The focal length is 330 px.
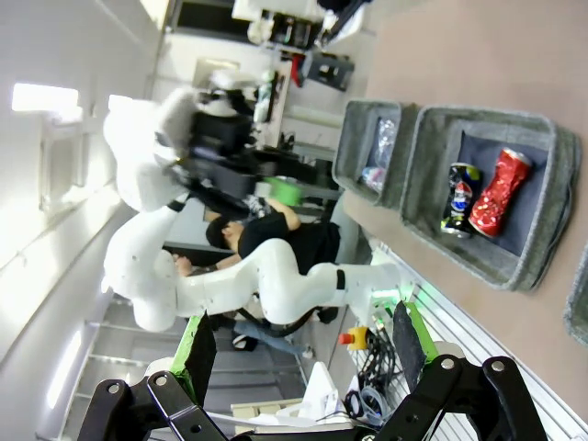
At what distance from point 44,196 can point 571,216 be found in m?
2.777

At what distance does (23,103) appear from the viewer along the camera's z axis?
4.950 ft

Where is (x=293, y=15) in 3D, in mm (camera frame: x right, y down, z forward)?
(21, -2901, 3944)

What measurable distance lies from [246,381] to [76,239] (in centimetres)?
230.6

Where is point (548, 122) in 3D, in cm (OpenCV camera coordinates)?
(29.3, -12.1, 29.1)

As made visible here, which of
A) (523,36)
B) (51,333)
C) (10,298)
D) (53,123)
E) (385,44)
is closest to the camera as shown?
(523,36)

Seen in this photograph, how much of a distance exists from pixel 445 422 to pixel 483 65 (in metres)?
0.751

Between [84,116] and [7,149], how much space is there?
3.983 feet

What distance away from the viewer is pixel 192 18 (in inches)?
171.60

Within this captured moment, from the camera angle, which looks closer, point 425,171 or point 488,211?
point 488,211

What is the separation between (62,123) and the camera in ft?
6.951

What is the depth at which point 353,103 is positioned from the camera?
836 millimetres

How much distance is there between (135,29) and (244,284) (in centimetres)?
397.8

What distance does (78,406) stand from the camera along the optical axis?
2.276 metres

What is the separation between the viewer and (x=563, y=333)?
306mm

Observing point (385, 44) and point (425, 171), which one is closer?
point (425, 171)

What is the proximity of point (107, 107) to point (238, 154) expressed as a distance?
11.450 ft

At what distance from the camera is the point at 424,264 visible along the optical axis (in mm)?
619

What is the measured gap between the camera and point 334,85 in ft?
10.310

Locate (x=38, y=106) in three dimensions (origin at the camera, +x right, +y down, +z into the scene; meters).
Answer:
(-1.719, -0.828, 1.701)

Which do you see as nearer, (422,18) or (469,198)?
(469,198)

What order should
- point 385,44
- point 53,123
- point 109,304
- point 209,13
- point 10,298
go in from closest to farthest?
point 385,44 → point 10,298 → point 53,123 → point 109,304 → point 209,13

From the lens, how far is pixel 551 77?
338 millimetres
